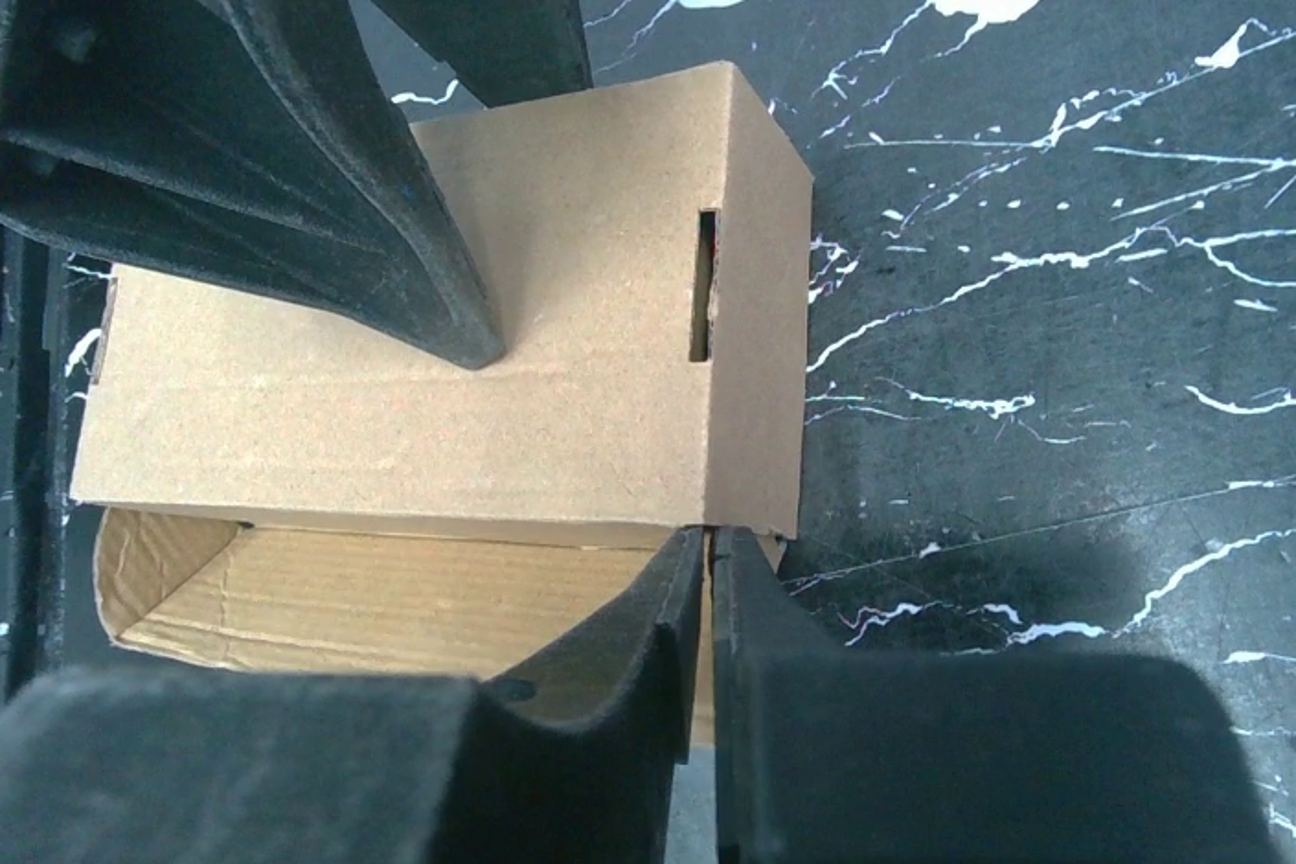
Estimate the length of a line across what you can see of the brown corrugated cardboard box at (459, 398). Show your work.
True span ≈ 18.9 cm
Opposite edges: (73, 478), (804, 328)
Apparent span = √((804 − 73)² + (478 − 328)²) = 746 px
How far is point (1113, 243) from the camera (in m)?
0.174
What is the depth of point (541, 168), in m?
0.166
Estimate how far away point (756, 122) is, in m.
0.164
